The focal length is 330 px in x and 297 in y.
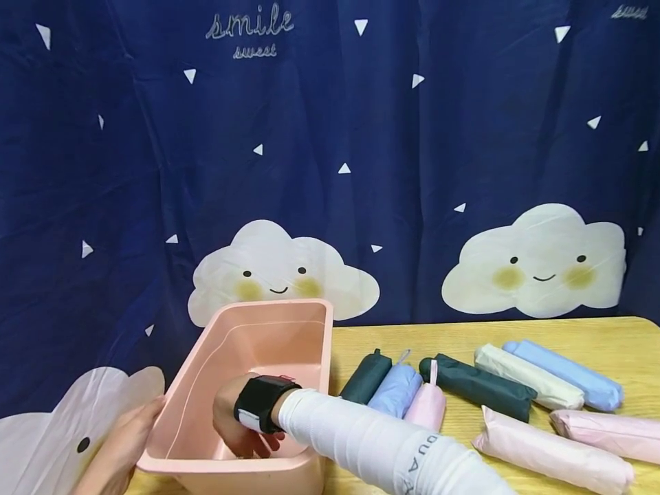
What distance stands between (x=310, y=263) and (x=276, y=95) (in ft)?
1.223

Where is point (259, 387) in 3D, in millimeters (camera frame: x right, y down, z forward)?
(-81, 179, 378)

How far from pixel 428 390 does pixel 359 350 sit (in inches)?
7.51

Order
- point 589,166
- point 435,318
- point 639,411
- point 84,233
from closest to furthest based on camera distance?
point 84,233 → point 639,411 → point 589,166 → point 435,318

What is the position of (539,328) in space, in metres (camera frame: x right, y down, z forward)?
(0.456, 0.197, 0.708)

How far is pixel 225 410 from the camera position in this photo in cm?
40.1

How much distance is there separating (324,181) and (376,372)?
416mm

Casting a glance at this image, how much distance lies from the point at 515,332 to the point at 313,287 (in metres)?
0.455

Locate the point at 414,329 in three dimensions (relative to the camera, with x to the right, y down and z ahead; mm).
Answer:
(194, 210, 754)

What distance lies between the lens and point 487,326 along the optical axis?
2.435 feet

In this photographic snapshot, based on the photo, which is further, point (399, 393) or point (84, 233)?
point (399, 393)

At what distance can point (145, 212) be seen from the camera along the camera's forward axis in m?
0.564

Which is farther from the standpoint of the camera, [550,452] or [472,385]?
[472,385]

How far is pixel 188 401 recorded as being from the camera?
1.603 feet

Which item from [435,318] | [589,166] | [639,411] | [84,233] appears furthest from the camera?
[435,318]

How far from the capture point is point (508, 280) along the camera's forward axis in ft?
2.376

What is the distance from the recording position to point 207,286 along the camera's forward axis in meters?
0.754

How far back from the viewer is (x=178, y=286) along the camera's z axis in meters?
0.675

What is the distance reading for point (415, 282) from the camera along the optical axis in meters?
0.733

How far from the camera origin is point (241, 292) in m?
0.778

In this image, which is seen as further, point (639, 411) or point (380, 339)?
point (380, 339)

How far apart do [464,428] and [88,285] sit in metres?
0.601

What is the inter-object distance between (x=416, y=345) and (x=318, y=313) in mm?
243
